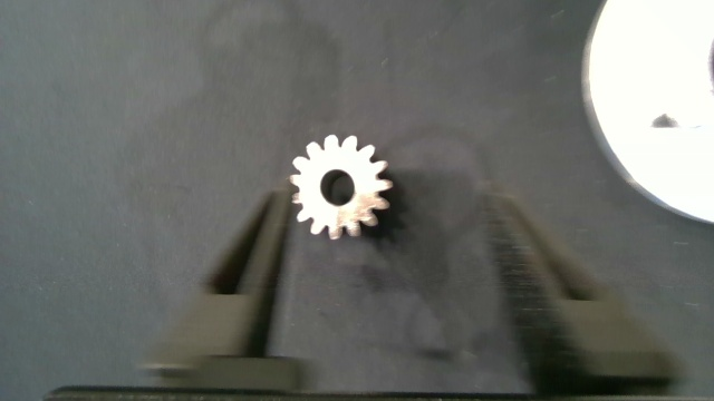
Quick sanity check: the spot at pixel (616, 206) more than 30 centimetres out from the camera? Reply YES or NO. NO
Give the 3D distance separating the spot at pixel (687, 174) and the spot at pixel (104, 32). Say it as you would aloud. Twenty-eight centimetres
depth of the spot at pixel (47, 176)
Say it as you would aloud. Nineteen centimetres
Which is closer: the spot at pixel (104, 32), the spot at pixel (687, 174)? The spot at pixel (687, 174)
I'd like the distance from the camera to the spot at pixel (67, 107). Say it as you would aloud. Eighteen centimetres
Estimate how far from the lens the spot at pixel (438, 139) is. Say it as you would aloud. Seventeen centimetres
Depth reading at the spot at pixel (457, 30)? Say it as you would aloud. Seventeen centimetres
